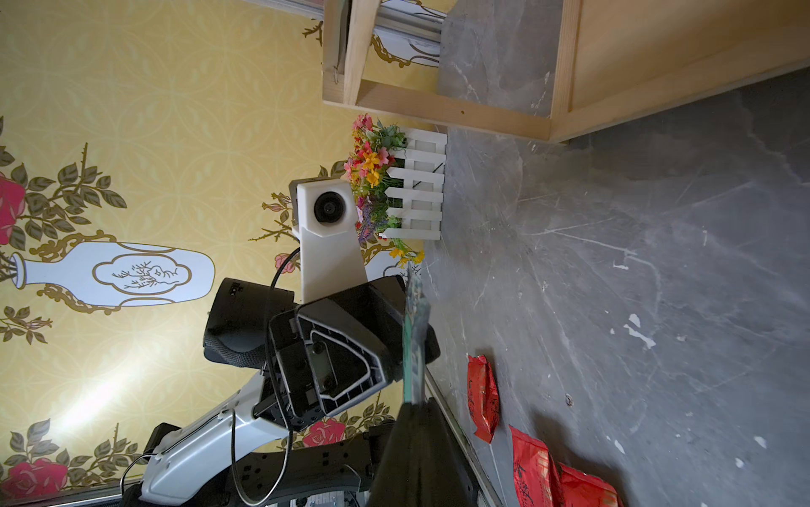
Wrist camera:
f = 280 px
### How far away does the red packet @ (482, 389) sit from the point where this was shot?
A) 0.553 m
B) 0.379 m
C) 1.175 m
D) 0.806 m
B

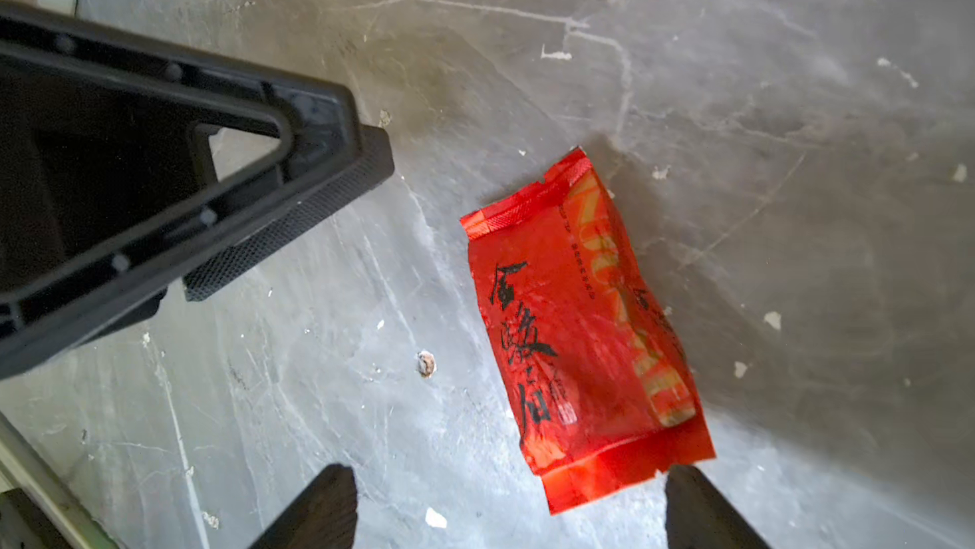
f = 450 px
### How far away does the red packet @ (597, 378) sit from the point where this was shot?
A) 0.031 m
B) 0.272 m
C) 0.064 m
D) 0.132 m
D

